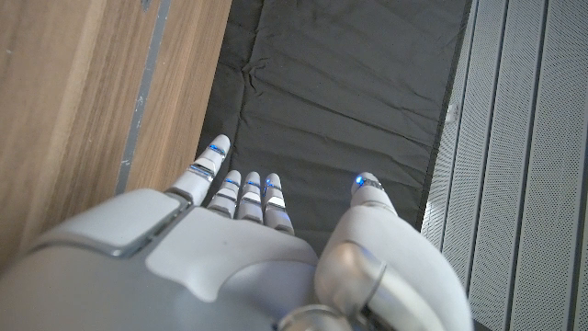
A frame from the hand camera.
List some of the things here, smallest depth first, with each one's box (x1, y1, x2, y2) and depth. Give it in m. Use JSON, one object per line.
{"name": "wooden panel", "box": [127, 0, 231, 190], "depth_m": 0.302}
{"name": "black fabric sheet", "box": [198, 0, 469, 253], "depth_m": 0.659}
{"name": "gray perforated metal panel", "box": [469, 0, 545, 330], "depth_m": 1.151}
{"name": "gray perforated metal panel", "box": [443, 1, 506, 287], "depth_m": 1.354}
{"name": "gray perforated metal panel", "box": [422, 1, 478, 249], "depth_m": 1.506}

